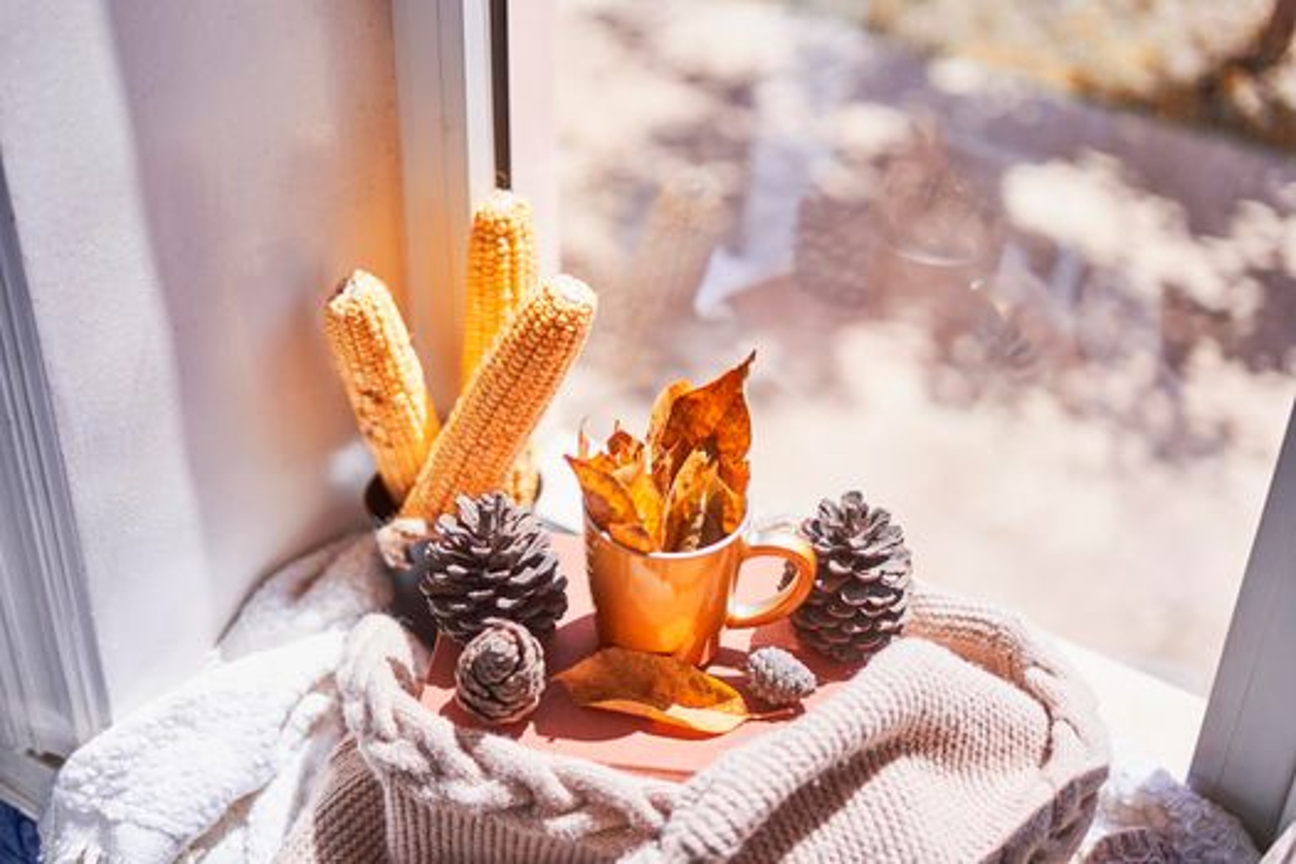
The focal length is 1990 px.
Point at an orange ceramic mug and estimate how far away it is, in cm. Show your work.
Pixel: (687, 591)
Endpoints: (596, 601), (813, 576)
Span in the image = √((813 − 596)² + (601 − 576)²) = 218 px
Actual span ≈ 11.4 cm
Distance = focal length × actual span / span in the image = 1990 × 11.4 / 218 = 104.1 cm
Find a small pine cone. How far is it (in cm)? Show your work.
Pixel: (855, 581)
Endpoints: (850, 660), (860, 494)
Span in the image = √((860 − 850)² + (660 − 494)²) = 166 px
Actual span ≈ 8.8 cm
Distance = focal length × actual span / span in the image = 1990 × 8.8 / 166 = 105.5 cm
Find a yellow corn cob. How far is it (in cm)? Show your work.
Pixel: (504, 396)
Endpoints: (425, 517), (581, 282)
Span in the image = √((581 − 425)² + (517 − 282)²) = 282 px
Actual span ≈ 15.5 cm
Distance = focal length × actual span / span in the image = 1990 × 15.5 / 282 = 109.4 cm
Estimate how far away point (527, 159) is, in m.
1.25
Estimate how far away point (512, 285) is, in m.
1.15
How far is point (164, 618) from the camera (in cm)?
115.8
